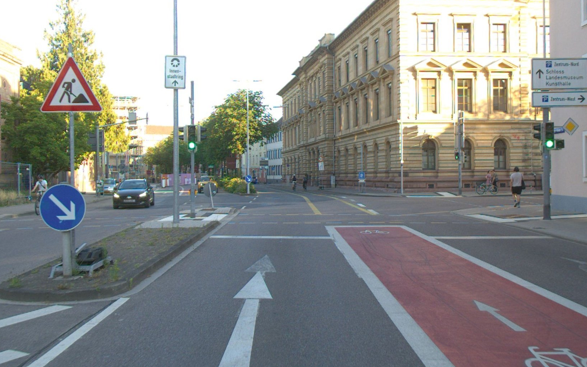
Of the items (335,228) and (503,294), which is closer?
(503,294)

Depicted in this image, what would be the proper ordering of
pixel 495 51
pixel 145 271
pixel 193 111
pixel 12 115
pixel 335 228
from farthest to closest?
pixel 495 51, pixel 12 115, pixel 193 111, pixel 335 228, pixel 145 271

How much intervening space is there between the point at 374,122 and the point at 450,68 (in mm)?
9360

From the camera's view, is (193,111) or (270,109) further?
(270,109)

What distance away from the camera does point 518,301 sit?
23.5ft

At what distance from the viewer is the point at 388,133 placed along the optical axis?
166 feet

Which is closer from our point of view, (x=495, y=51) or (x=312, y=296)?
(x=312, y=296)

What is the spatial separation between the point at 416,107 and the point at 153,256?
1611 inches

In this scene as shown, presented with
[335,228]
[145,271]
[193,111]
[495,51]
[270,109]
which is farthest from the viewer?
[270,109]

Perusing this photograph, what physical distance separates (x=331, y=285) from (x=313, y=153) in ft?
234

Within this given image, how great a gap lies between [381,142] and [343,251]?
41.7m

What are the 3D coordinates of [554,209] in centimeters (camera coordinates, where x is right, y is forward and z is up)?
(1029, 2255, -96)

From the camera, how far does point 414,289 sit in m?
7.95

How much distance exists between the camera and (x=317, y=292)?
761cm

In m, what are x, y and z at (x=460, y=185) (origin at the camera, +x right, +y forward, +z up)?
(13.11, 45.09, -0.17)

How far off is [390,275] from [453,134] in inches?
1629

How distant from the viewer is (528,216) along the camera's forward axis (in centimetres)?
2019

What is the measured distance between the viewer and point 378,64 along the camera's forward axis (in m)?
53.3

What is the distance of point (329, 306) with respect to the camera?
6906 millimetres

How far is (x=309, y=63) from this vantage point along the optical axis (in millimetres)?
77785

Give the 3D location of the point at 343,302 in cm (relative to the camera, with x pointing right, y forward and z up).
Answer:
(61, 715, -140)

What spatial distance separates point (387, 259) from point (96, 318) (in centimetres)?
595

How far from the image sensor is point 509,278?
8.82 metres
